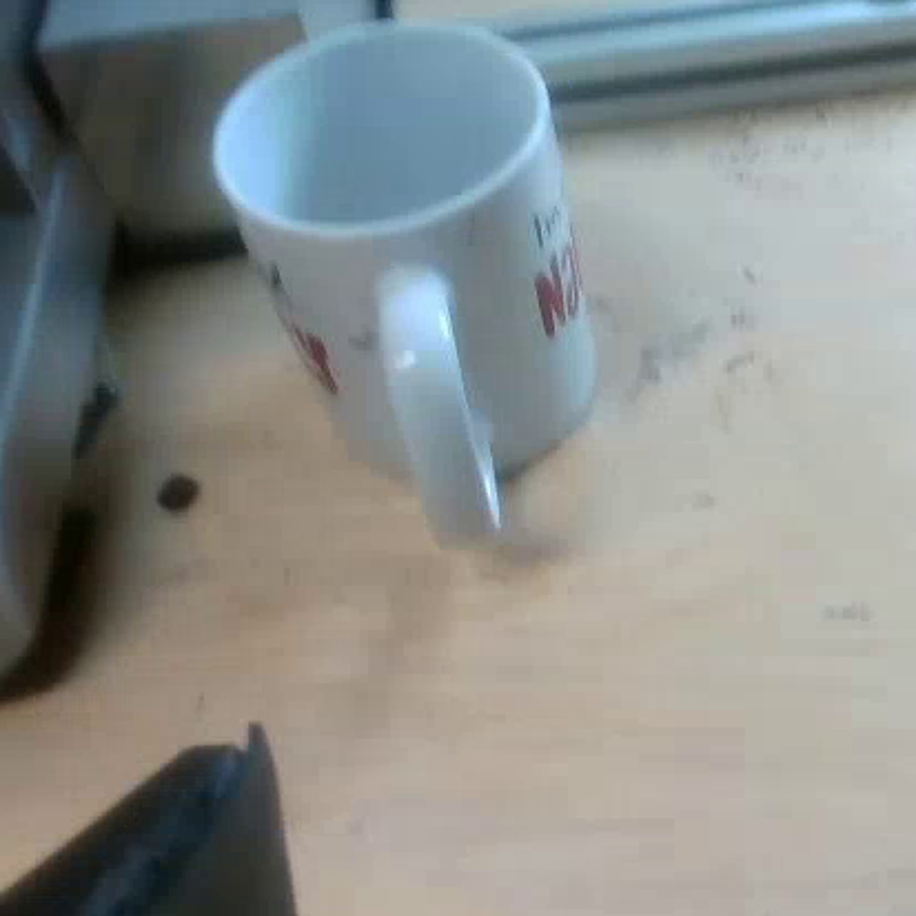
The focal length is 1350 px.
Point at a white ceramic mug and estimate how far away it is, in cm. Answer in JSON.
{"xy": [409, 249], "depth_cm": 30.7}
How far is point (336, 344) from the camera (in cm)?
33.3
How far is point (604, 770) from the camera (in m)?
0.322
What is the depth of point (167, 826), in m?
0.086
